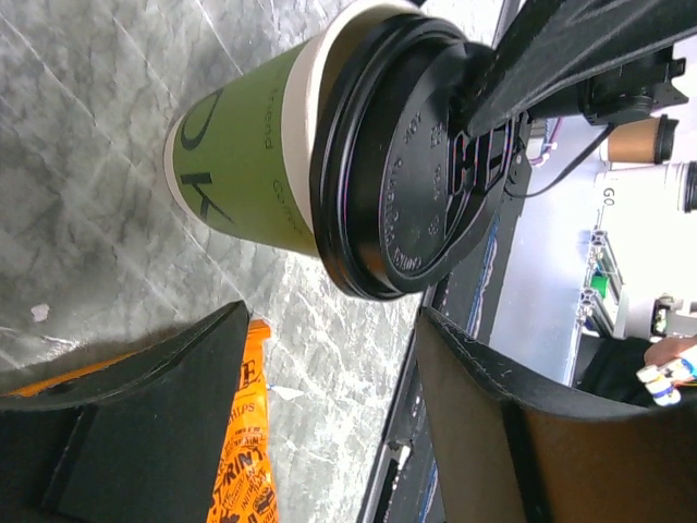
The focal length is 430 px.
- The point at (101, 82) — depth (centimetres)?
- Approximately 16.6cm.
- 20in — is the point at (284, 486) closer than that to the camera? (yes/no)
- Yes.
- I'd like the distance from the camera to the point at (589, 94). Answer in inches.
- Approximately 15.8in.
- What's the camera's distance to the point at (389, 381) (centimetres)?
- Approximately 33.8cm.
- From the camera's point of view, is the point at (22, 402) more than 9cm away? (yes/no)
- No.
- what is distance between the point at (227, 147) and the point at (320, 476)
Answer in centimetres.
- Approximately 23.4cm.
